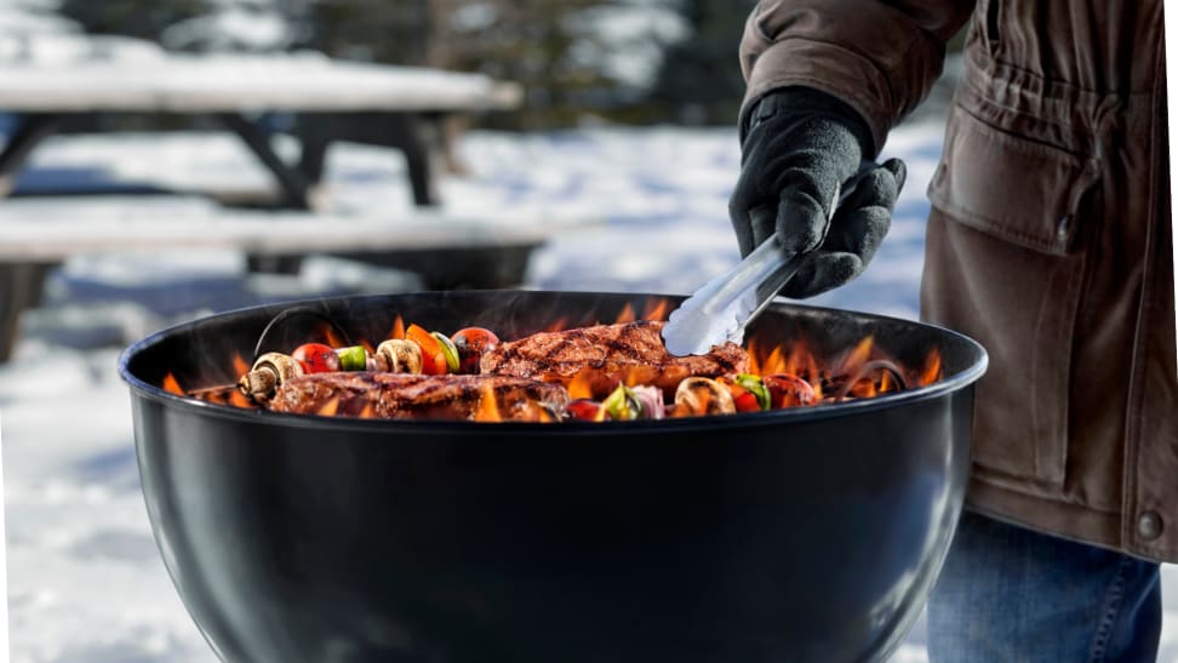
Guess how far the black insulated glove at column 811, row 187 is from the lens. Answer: about 1.30 meters
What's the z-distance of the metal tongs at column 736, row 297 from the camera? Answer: about 1.28 meters
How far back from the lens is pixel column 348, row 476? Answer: about 1.06 meters
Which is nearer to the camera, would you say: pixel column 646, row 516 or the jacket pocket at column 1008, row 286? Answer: pixel column 646, row 516
